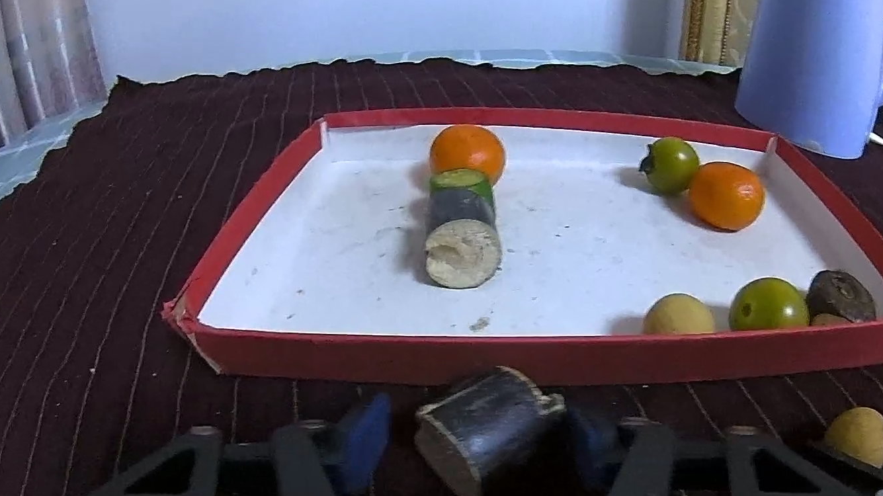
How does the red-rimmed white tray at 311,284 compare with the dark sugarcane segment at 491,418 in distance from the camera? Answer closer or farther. Farther.
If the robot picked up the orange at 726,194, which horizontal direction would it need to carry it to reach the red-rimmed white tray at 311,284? Left.
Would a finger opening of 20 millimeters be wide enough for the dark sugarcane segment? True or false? False.
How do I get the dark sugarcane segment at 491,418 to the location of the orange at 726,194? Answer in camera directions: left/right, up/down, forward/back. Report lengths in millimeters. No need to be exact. Right by 131 millimeters, up by 83 millimeters, forward by 112 millimeters.
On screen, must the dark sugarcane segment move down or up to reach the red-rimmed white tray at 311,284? Up.
